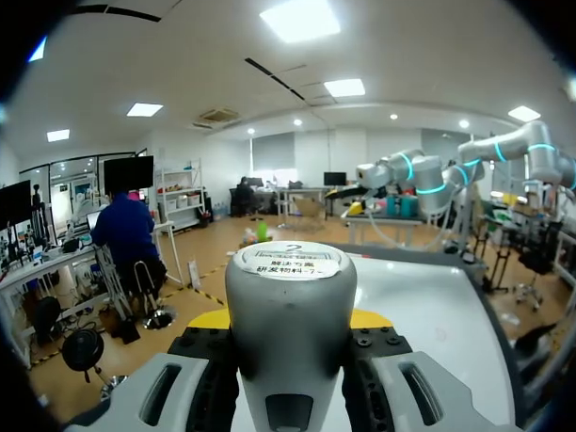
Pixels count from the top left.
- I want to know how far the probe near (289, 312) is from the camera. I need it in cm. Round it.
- Approx. 6 cm.
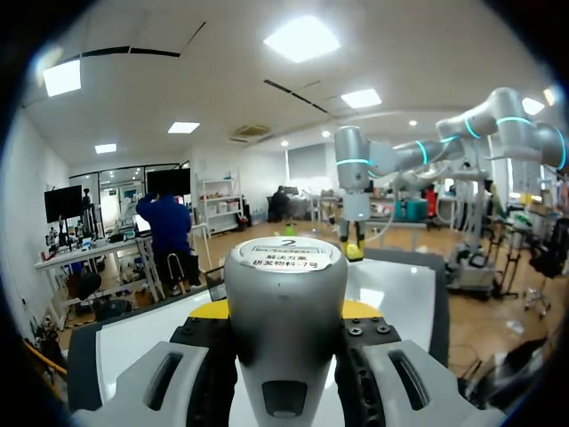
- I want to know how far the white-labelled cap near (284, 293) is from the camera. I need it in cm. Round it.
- Approx. 7 cm.
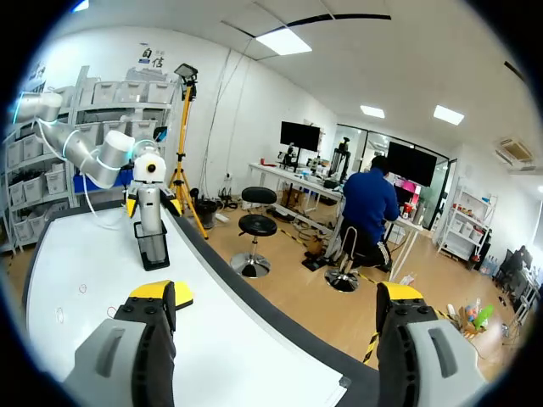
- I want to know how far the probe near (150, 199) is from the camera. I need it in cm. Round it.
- Approx. 31 cm.
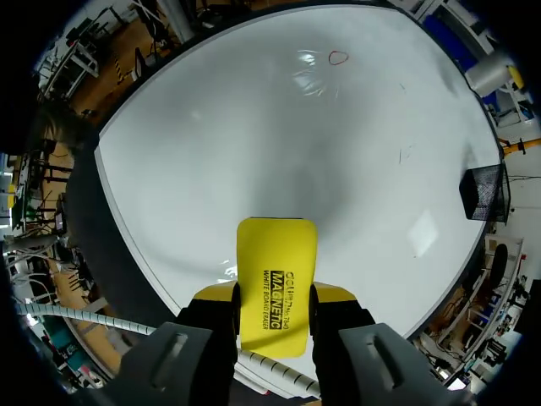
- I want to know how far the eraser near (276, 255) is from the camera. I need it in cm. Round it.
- Approx. 10 cm.
